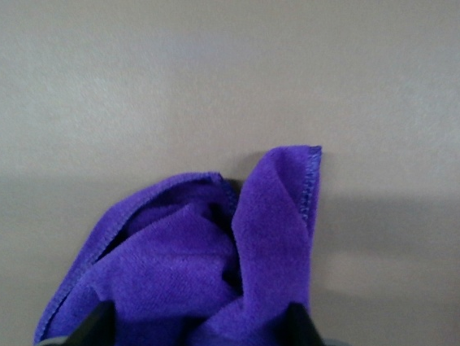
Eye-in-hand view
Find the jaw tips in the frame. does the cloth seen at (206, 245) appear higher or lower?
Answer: Higher.
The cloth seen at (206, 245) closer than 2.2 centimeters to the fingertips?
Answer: Nope.
